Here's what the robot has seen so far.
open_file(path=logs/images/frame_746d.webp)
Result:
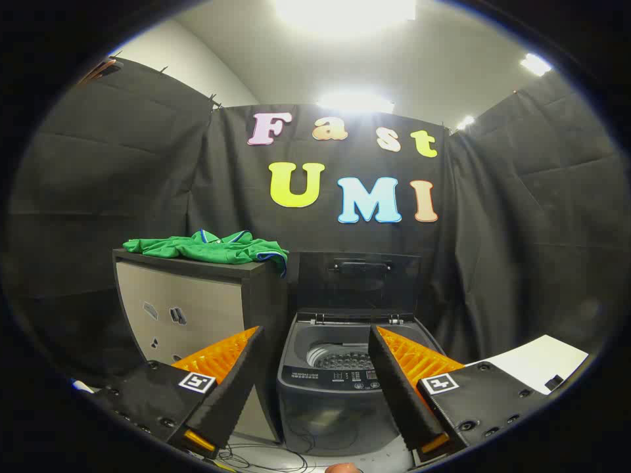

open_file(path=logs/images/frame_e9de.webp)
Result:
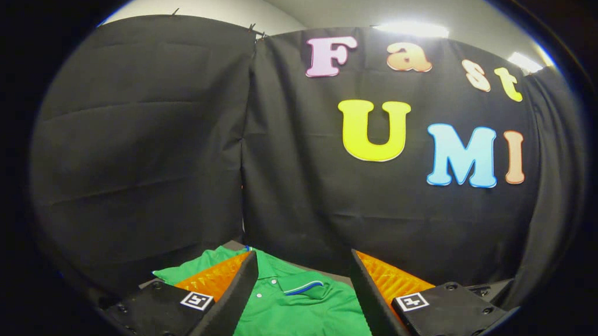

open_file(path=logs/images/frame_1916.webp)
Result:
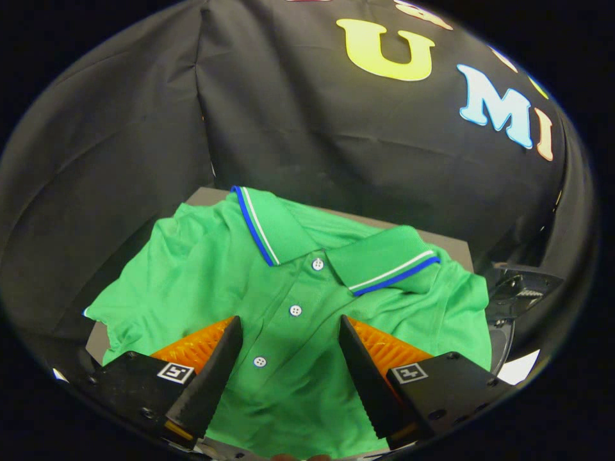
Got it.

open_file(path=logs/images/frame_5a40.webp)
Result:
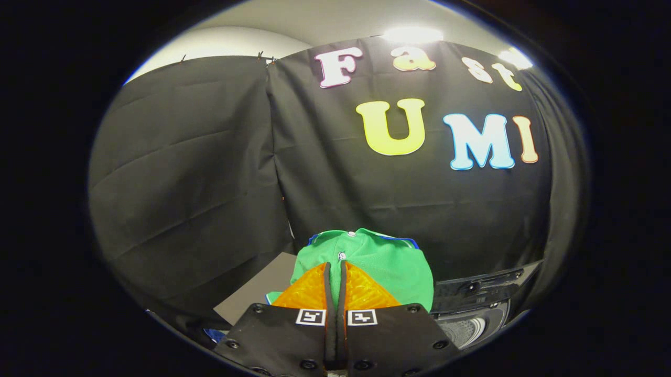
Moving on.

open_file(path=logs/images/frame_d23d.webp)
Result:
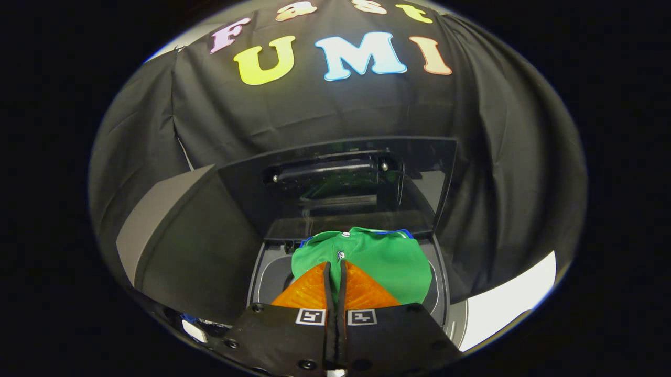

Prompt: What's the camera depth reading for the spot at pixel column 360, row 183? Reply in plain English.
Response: Along the camera's viewing axis, the spot at pixel column 360, row 183 is 25.2 cm out.

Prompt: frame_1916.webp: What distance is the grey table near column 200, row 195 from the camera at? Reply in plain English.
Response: Relative to the camera, the grey table near column 200, row 195 sits at a depth of 28.6 cm.

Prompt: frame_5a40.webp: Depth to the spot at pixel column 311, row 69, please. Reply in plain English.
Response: The spot at pixel column 311, row 69 sits 68.6 cm from the camera.

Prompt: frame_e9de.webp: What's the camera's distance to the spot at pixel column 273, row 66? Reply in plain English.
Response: The spot at pixel column 273, row 66 has a depth from the camera of 87.8 cm.

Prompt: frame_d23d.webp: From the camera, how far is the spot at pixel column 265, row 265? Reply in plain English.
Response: The distance from the camera to the spot at pixel column 265, row 265 is 32.2 cm.

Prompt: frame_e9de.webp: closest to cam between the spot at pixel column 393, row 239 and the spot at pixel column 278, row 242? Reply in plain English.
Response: Between the spot at pixel column 393, row 239 and the spot at pixel column 278, row 242, the one that comes first in depth is the spot at pixel column 393, row 239.

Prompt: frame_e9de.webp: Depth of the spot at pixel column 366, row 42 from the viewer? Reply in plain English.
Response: The camera sees the spot at pixel column 366, row 42 at a depth of 76.6 cm.

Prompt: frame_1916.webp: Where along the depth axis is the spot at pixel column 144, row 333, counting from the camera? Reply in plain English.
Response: The camera sees the spot at pixel column 144, row 333 at a depth of 12.2 cm.

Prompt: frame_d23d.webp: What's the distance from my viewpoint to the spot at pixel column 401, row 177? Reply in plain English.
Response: The distance between the lens and the spot at pixel column 401, row 177 is 24.6 cm.

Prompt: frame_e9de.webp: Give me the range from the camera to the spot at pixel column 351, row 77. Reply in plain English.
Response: Along the camera's viewing axis, the spot at pixel column 351, row 77 is 80.9 cm out.

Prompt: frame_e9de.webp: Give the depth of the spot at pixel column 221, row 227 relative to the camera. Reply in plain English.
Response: From the look of it, the spot at pixel column 221, row 227 is 81.1 cm from the camera.

